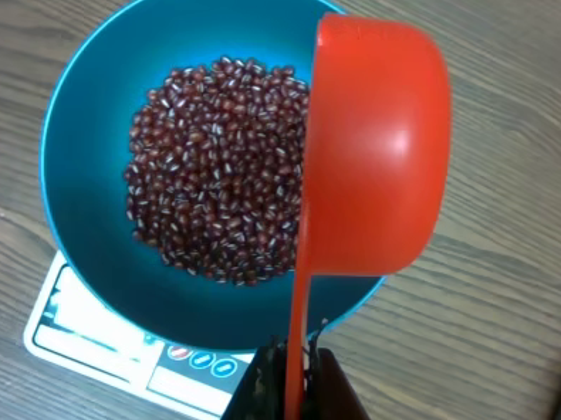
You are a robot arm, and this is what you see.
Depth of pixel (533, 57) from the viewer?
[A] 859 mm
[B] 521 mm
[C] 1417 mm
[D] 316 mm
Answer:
[D] 316 mm
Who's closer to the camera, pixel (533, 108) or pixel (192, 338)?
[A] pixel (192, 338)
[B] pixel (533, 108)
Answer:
[A] pixel (192, 338)
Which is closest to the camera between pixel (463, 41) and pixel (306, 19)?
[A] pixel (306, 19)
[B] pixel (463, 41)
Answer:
[A] pixel (306, 19)
